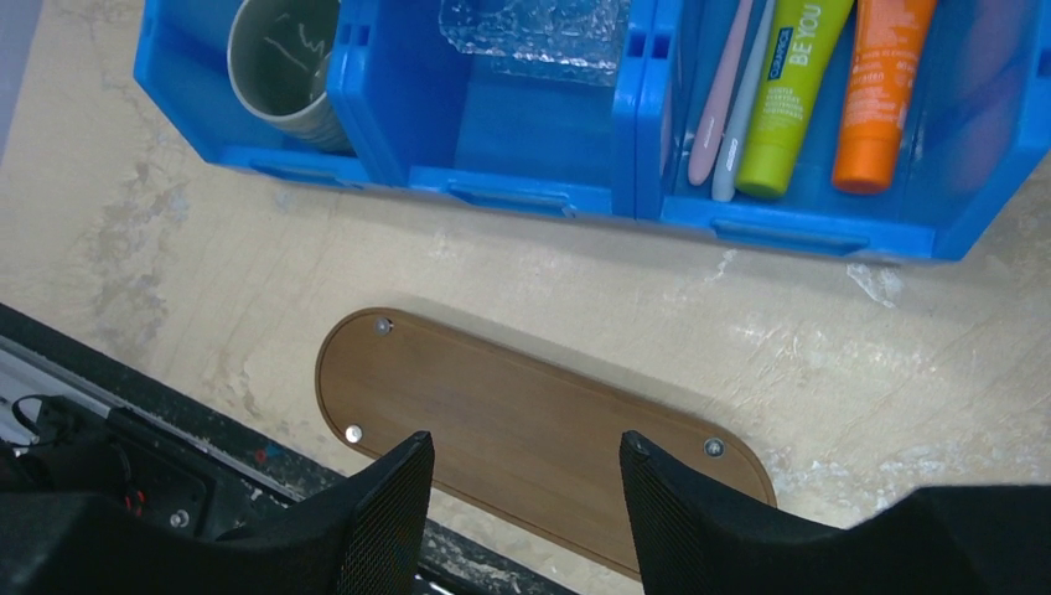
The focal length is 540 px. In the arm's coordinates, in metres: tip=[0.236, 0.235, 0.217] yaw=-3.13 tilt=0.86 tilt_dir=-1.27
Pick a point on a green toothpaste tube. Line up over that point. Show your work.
Green toothpaste tube: pixel (793, 93)
Spot straight below the gripper: (623, 387)
Gap right in the image ~ 0.097 m
Gap up in the image ~ 0.162 m
Image right, in the arm's axes = (cos(yaw), sin(yaw)) = (cos(-3.13), sin(-3.13)) = (-1.000, -0.012)
Image up, in the arm's axes = (-sin(yaw), cos(yaw)) = (0.012, -1.000)
Move = gap right * image right + gap up * image up = 0.097 * (-1.000, -0.012) + 0.162 * (0.012, -1.000) = (-0.095, -0.163) m
New position = tip + move = (0.236, 0.235) + (-0.095, -0.163) = (0.141, 0.072) m
Distance to move = sqrt((-0.095)**2 + (-0.163)**2) = 0.189 m
Lined up before the move (within 0.02 m)? 0.189 >= 0.02, so no
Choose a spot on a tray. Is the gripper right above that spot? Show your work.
Tray: pixel (547, 428)
Spot straight below the gripper: (623, 387)
Gap right in the image ~ -0.046 m
Gap up in the image ~ -0.024 m
Image right, in the arm's axes = (cos(yaw), sin(yaw)) = (cos(-3.13), sin(-3.13)) = (-1.000, -0.012)
Image up, in the arm's axes = (-sin(yaw), cos(yaw)) = (0.012, -1.000)
Move = gap right * image right + gap up * image up = -0.046 * (-1.000, -0.012) + (-0.024) * (0.012, -1.000) = (0.046, 0.025) m
New position = tip + move = (0.236, 0.235) + (0.046, 0.025) = (0.282, 0.260) m
Distance to move = sqrt(0.046**2 + 0.025**2) = 0.052 m
Lined up (within 0.02 m)? 0.052 >= 0.02, so no
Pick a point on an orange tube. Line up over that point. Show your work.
Orange tube: pixel (881, 87)
Spot straight below the gripper: (623, 387)
Gap right in the image ~ 0.139 m
Gap up in the image ~ 0.159 m
Image right, in the arm's axes = (cos(yaw), sin(yaw)) = (cos(-3.13), sin(-3.13)) = (-1.000, -0.012)
Image up, in the arm's axes = (-sin(yaw), cos(yaw)) = (0.012, -1.000)
Move = gap right * image right + gap up * image up = 0.139 * (-1.000, -0.012) + 0.159 * (0.012, -1.000) = (-0.137, -0.161) m
New position = tip + move = (0.236, 0.235) + (-0.137, -0.161) = (0.099, 0.074) m
Distance to move = sqrt((-0.137)**2 + (-0.161)**2) = 0.211 m
Lined up before the move (within 0.02 m)? 0.211 >= 0.02, so no
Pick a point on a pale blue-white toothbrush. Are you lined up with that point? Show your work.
Pale blue-white toothbrush: pixel (744, 118)
Spot straight below the gripper: (623, 387)
Gap right in the image ~ 0.073 m
Gap up in the image ~ 0.156 m
Image right, in the arm's axes = (cos(yaw), sin(yaw)) = (cos(-3.13), sin(-3.13)) = (-1.000, -0.012)
Image up, in the arm's axes = (-sin(yaw), cos(yaw)) = (0.012, -1.000)
Move = gap right * image right + gap up * image up = 0.073 * (-1.000, -0.012) + 0.156 * (0.012, -1.000) = (-0.071, -0.157) m
New position = tip + move = (0.236, 0.235) + (-0.071, -0.157) = (0.165, 0.078) m
Distance to move = sqrt((-0.071)**2 + (-0.157)**2) = 0.172 m
Lined up (within 0.02 m)? 0.172 >= 0.02, so no
